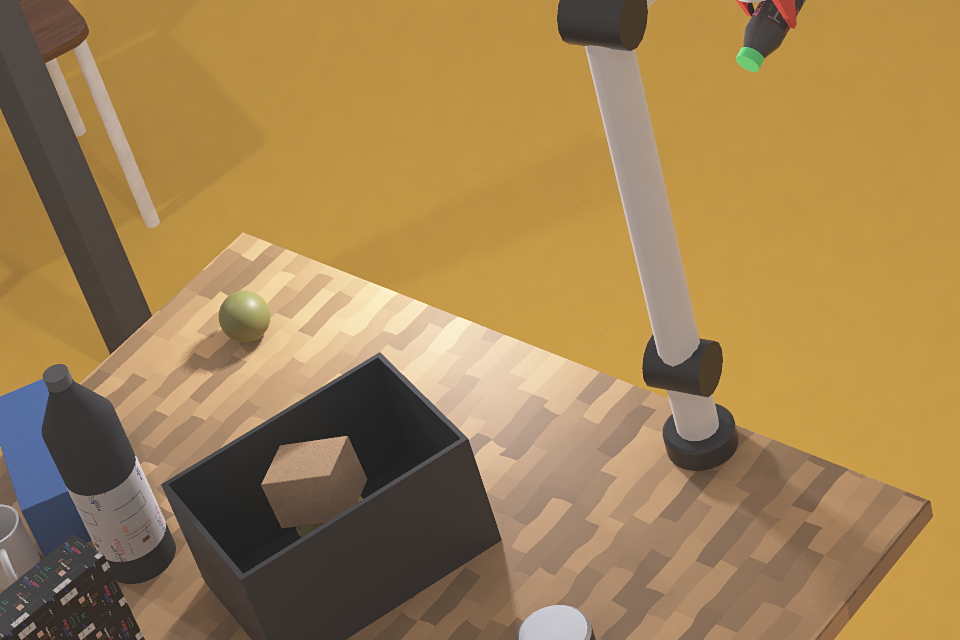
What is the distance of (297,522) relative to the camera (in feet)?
9.74

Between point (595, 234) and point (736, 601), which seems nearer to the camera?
point (736, 601)

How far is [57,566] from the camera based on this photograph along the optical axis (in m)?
2.77

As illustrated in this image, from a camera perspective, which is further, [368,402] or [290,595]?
[368,402]

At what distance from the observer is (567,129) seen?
4.82 metres

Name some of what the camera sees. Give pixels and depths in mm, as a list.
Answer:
- box [313,481]: 2928 mm
- mug [14,547]: 3115 mm

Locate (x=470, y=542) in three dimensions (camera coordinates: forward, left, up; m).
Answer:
(2.993, 0.011, -0.256)

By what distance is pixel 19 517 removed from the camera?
10.262ft

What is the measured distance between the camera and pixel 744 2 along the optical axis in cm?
302.3

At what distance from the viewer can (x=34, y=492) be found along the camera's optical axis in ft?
10.27

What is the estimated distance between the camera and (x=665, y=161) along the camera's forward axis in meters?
4.68

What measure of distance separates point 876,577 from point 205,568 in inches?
30.27

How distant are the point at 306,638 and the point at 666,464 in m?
0.47

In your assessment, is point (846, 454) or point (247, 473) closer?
point (247, 473)

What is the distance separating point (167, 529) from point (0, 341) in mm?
1718

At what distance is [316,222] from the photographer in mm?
4785

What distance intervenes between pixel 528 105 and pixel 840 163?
0.65 m

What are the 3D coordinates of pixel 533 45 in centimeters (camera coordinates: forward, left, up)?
(503.5, -10.3, 53.1)
